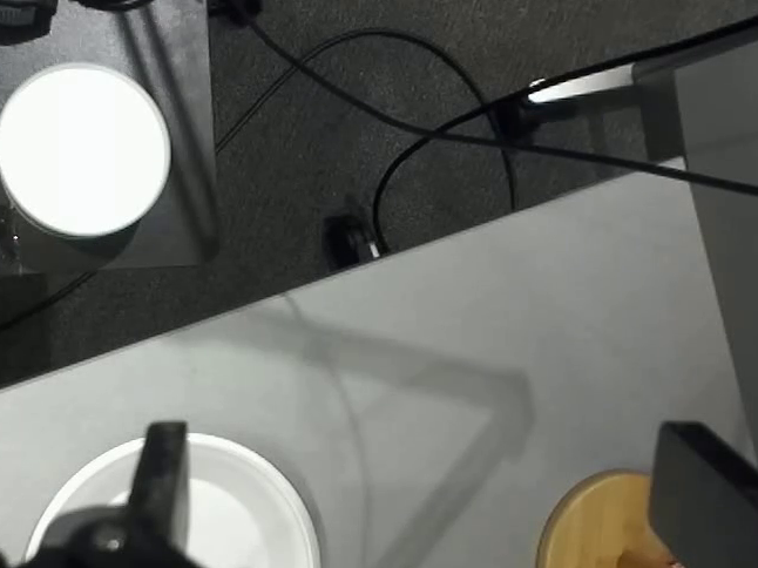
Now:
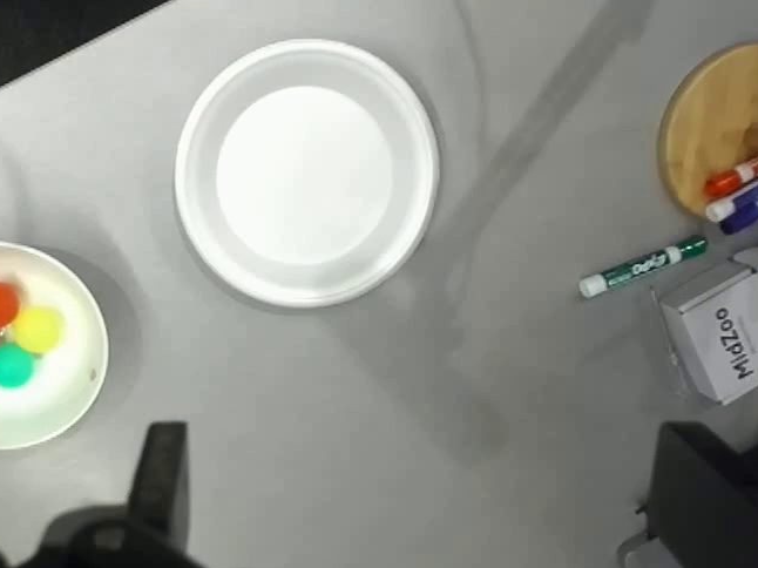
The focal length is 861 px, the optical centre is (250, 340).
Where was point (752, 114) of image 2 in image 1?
[625, 542]
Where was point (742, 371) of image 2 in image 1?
out of view
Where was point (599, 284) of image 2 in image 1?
out of view
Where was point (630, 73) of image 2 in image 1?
[511, 490]
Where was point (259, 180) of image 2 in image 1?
out of view
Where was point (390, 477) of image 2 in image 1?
out of view
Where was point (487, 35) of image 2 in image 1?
[375, 442]
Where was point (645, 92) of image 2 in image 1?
[525, 510]
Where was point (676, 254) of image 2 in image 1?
out of view
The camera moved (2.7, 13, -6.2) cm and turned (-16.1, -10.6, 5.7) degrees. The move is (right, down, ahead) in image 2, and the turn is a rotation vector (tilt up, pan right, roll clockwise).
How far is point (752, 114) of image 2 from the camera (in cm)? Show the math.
In image 1: (625, 542)
Lens distortion: small
Without the rotation = (625, 542) rotated by (16.1, 10.6, -5.7) degrees = (831, 255)
Disparity in y = 255 - 114 = 141 px
Pixels from centre = 255 - 340 = -85 px
Depth = (focal length * move down - pixels from centre * move ahead) / disparity = (861 * 13 - (-85) * (-6.2)) / 141 = (11193 - 527) / 141 = 10666 / 141 = 75.6 cm
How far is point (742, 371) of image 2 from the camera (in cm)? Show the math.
In image 1: out of view, so can't triangulate
Depth by eye: about 78.6 cm
